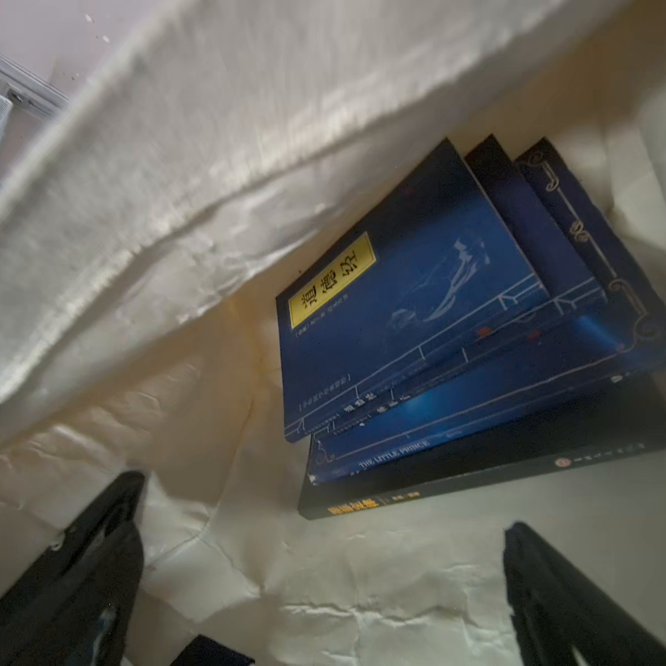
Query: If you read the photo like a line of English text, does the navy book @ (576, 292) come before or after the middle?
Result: after
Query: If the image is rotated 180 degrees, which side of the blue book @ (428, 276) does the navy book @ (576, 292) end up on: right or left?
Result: left
